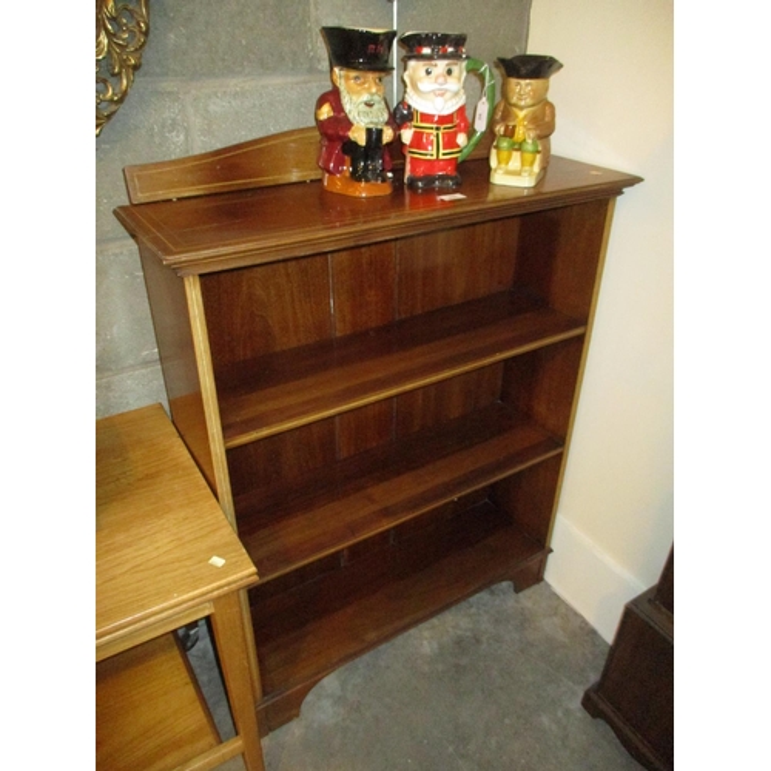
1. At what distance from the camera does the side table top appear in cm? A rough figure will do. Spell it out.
one hundred seventeen centimetres
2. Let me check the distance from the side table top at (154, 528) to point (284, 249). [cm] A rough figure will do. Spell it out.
forty-four centimetres
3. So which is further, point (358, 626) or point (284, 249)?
point (358, 626)
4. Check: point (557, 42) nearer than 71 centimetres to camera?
no
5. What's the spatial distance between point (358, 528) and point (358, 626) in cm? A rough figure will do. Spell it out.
twenty-seven centimetres
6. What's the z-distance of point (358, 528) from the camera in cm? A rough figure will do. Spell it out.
one hundred forty-one centimetres
